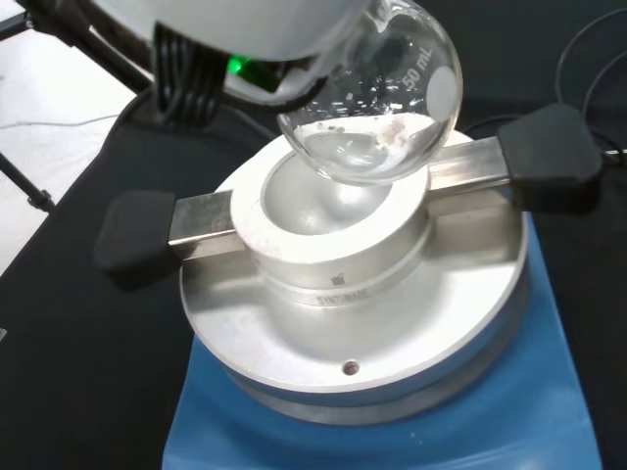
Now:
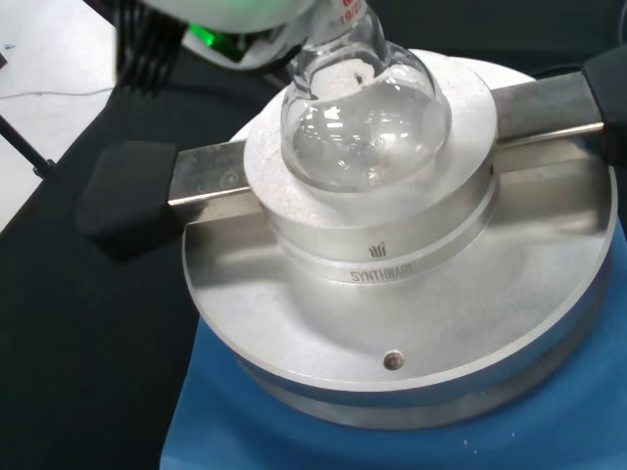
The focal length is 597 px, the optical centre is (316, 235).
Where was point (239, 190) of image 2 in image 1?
[227, 232]
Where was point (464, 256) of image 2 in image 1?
[408, 282]
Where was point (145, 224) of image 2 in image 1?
[150, 261]
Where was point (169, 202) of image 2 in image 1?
[170, 242]
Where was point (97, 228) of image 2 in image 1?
[111, 265]
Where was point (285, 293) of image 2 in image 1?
[265, 315]
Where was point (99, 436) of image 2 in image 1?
[107, 442]
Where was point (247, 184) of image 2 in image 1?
[233, 227]
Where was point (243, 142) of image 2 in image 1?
[230, 192]
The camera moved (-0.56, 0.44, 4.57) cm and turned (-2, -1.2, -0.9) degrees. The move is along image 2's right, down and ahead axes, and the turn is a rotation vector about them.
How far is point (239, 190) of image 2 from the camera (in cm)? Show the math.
Same point in image 1: (227, 232)
Lens distortion: small
Corrected for the turn = (227, 232) rotated by (2, 1.2, 0.9) degrees = (240, 210)
Parallax in y = 210 - 190 = 20 px
Pixels from centre = 210 - 235 = -25 px
Depth = (focal length × move down - pixels from centre × move ahead) / parallax = (597 × 0.44 - (-25) × 4.57) / 20 = (262.68 - (-114.25)) / 20 = 376.93 / 20 = 18.8 cm
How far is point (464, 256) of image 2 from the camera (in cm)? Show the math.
Same point in image 1: (408, 282)
Lens distortion: small
Corrected for the turn = (408, 282) rotated by (2, 1.2, 0.9) degrees = (420, 263)
Parallax in x = 420 - 464 = -44 px
Pixels from centre = 420 - 316 = 104 px
Depth = (focal length × move right - pixels from centre × move ahead) / parallax = (597 × (-0.56) - 104 × 4.57) / (-44) = (-334.32 - 475.28) / (-44) = -809.6 / (-44) = 18.4 cm
